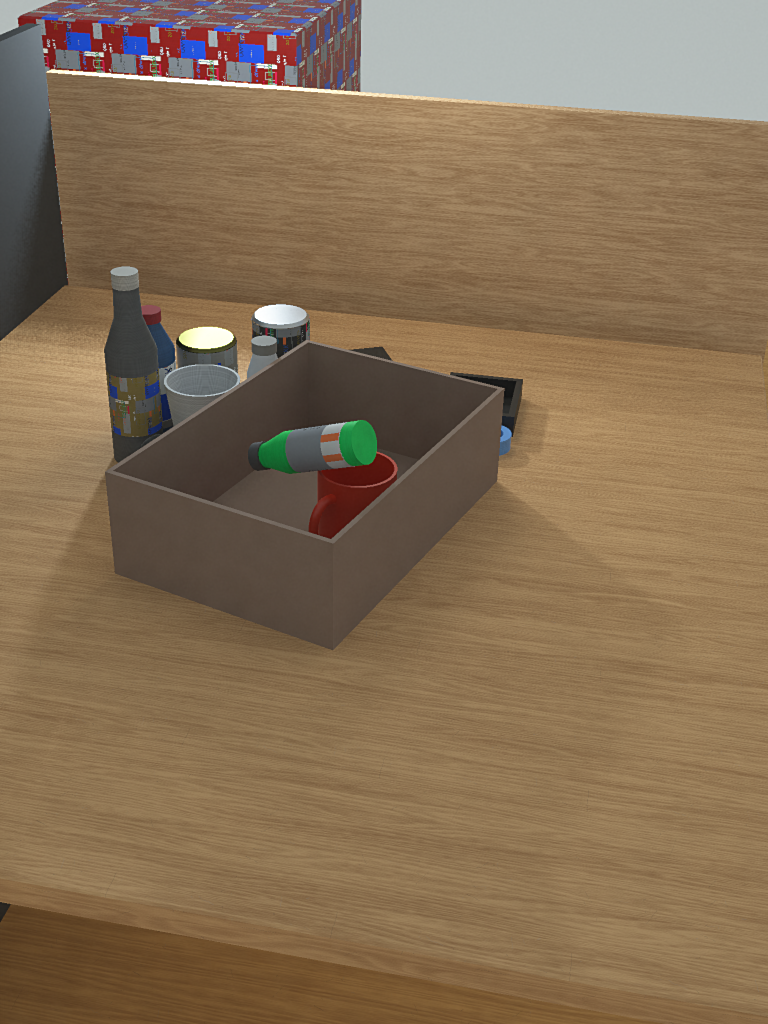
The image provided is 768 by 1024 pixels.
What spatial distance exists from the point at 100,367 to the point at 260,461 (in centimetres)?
50.9

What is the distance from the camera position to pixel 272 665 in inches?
47.94

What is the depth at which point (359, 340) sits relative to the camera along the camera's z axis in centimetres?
187.2

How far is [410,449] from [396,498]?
291 millimetres

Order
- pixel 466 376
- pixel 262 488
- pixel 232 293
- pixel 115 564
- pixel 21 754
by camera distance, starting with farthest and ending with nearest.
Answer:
pixel 232 293, pixel 466 376, pixel 262 488, pixel 115 564, pixel 21 754

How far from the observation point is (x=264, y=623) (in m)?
1.269

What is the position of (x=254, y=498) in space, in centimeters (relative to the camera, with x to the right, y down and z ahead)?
(-14.6, -1.5, 147.5)

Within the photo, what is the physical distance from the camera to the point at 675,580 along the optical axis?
4.451ft

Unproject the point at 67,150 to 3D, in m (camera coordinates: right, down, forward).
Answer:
(-0.479, -0.547, 1.976)

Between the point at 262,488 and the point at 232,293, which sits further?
the point at 232,293

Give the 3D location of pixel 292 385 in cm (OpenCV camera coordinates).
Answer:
(-10.9, -15.1, 155.8)

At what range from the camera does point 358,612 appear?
127.0cm

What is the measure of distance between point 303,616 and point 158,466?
24.3 centimetres

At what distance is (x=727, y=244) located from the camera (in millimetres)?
1846

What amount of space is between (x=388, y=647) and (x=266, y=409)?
15.56 inches

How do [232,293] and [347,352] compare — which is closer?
[347,352]

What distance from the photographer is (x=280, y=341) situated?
164.3 cm

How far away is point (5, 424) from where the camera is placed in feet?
5.324

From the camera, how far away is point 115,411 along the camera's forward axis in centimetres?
150.7

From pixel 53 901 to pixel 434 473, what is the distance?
57.8cm

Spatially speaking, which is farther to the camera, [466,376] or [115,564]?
[466,376]

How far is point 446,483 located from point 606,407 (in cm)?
40.2

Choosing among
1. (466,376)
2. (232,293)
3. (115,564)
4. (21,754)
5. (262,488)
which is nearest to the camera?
(21,754)
